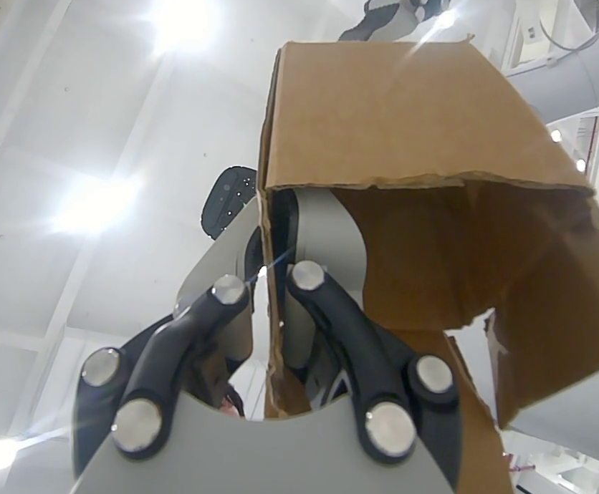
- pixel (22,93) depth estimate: 2.80m
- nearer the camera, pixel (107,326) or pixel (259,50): pixel (259,50)
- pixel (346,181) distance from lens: 0.09m
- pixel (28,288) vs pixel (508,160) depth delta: 3.41m
